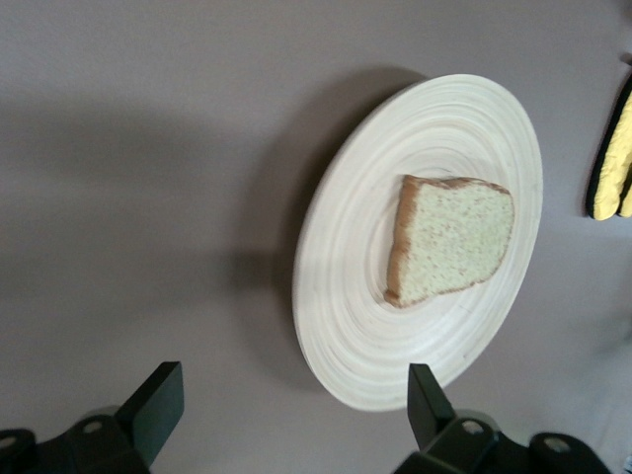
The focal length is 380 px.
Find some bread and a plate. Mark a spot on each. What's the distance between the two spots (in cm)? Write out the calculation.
Bread: pixel (452, 222), depth: about 34.9 cm
Plate: pixel (457, 125), depth: about 32.5 cm
Offset in the image plane: about 8.2 cm
Depth offset = 34.9 - 32.5 = 2.4 cm
Distance = sqrt(offset in the image plane^2 + depth offset^2) = sqrt(8.2^2 + 2.4^2) = 8.5 cm
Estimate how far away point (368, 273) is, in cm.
33.7
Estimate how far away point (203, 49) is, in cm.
22.3
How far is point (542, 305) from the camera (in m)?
0.600
